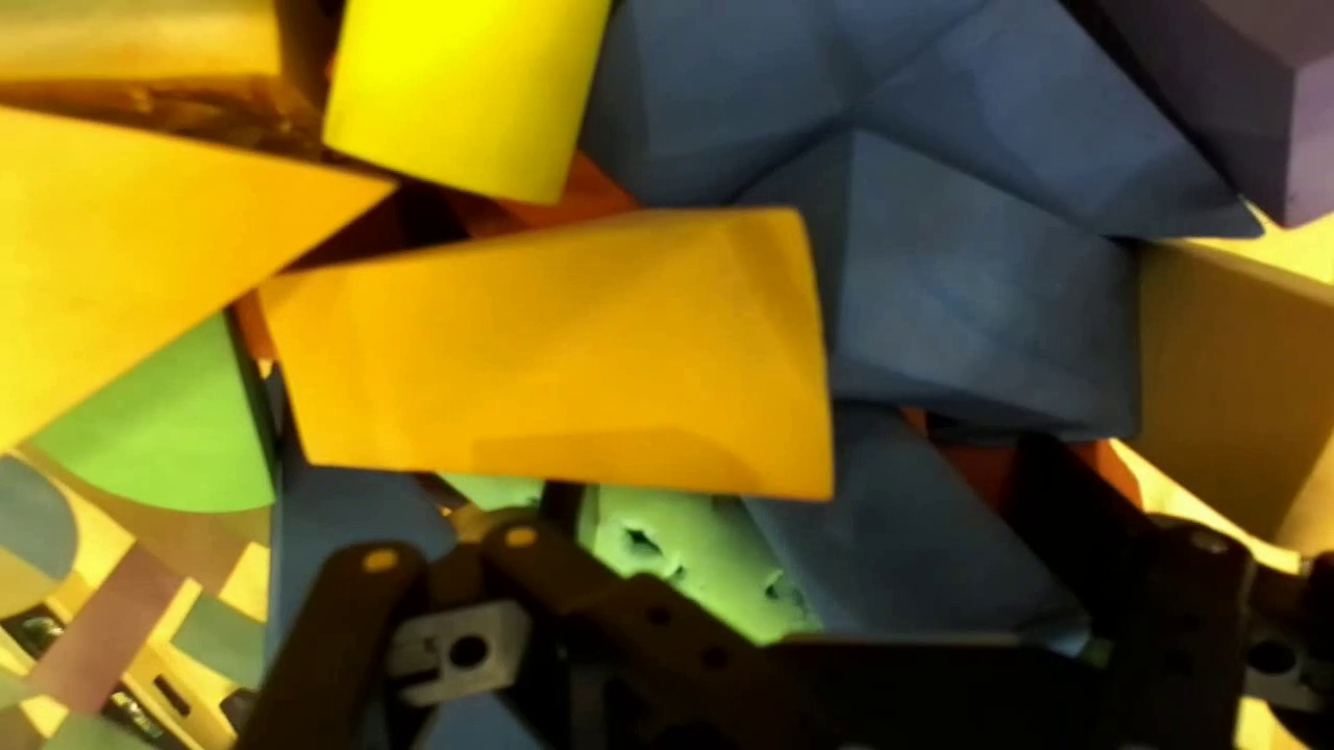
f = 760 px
Would the orange block at (595,350) go between two walls 0.07 meters apart? Reply YES or NO.
Answer:
YES
Tell me the distance from the viewpoint to the blue block at (980,298). (Unit: m)
Answer:
That's 0.13 meters.
What's the depth of the orange block at (595,350) in this frame in m?
Answer:
The depth is 0.12 meters.
